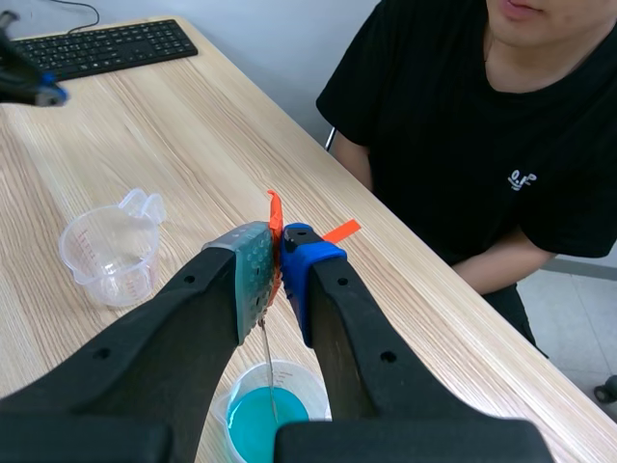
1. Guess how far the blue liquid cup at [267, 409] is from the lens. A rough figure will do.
about 37 cm
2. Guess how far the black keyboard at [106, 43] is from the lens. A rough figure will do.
about 70 cm
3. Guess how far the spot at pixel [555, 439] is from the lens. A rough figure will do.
about 43 cm
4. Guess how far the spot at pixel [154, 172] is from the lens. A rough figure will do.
about 56 cm
